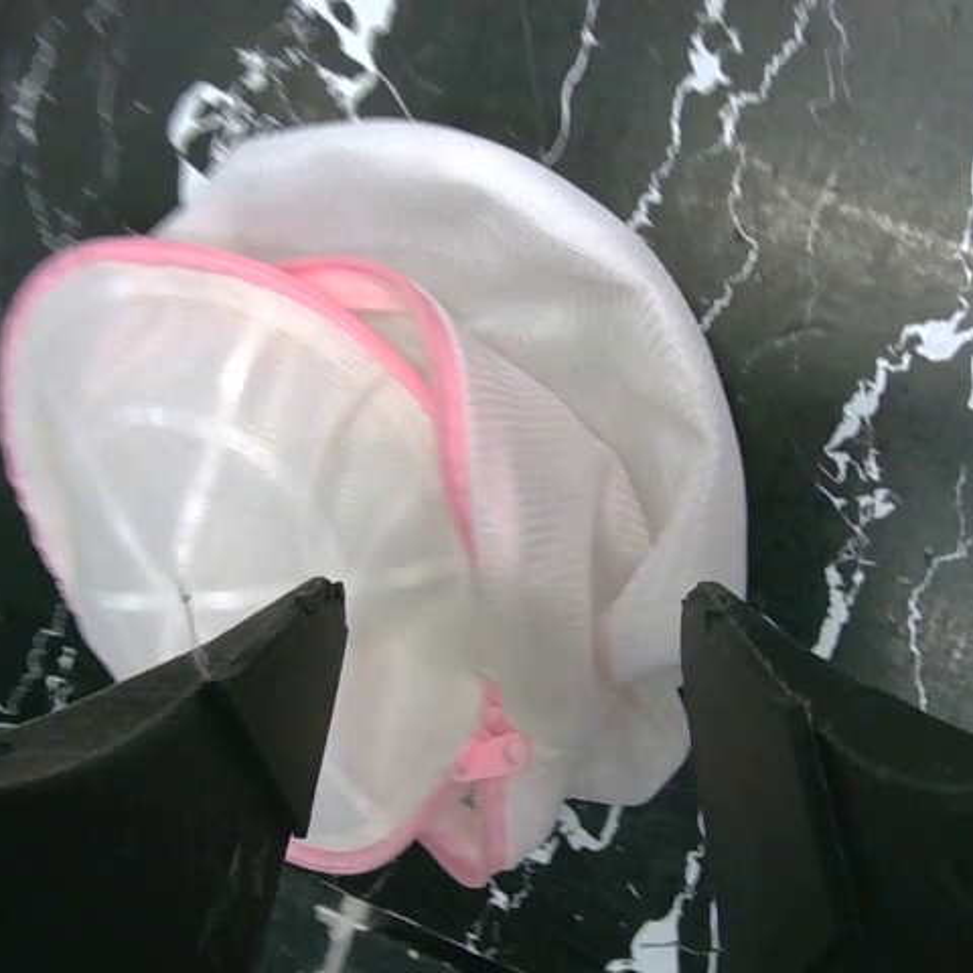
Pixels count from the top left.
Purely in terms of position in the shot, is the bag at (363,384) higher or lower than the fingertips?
In the shot, the bag at (363,384) appears higher than the fingertips.
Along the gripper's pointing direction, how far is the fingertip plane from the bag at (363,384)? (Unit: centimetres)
Estimated 6.0 cm.
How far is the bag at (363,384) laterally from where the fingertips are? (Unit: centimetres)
Looks like 3.3 cm left.
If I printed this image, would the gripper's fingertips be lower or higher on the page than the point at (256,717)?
In the image, the gripper's fingertips appear higher than the point at (256,717).
